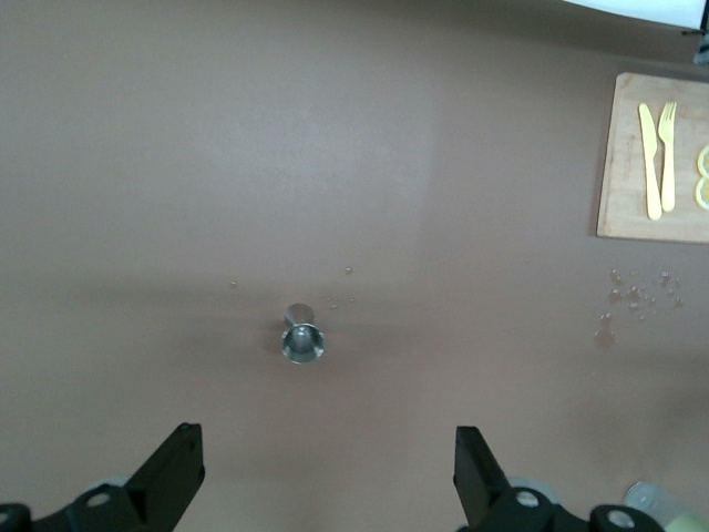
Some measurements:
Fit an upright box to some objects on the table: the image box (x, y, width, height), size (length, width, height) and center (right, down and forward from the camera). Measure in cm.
small metal cup: [281, 304, 44, 61], [4.4, 4.3, 11.1], [-6.7, 8.4, 54.1] cm

